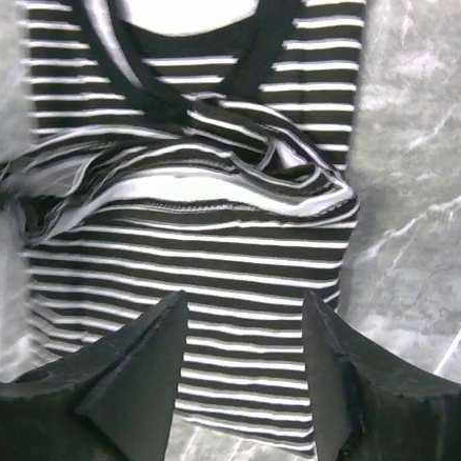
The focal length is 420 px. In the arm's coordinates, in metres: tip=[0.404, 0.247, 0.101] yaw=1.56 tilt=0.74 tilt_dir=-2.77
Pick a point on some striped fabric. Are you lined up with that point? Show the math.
Striped fabric: at (208, 192)
Going straight down, the gripper lands at: (295, 259)
Offset right in the picture ≈ -0.040 m
Offset up in the picture ≈ 0.036 m
Picture right, in the arm's axes = (cos(yaw), sin(yaw)) = (cos(1.56), sin(1.56)) = (0.011, 1.000)
Picture up, in the arm's axes = (-sin(yaw), cos(yaw)) = (-1.000, 0.011)
Move = offset right · picture right + offset up · picture up = -0.040 · (0.011, 1.000) + 0.036 · (-1.000, 0.011) = (-0.036, -0.040) m
New position = tip + move = (0.404, 0.247) + (-0.036, -0.040) = (0.368, 0.207) m
Distance to move = √((-0.036)² + (-0.040)²) = 0.054 m
Lined up (within 0.02 m)? 0.054 ≥ 0.02, so no
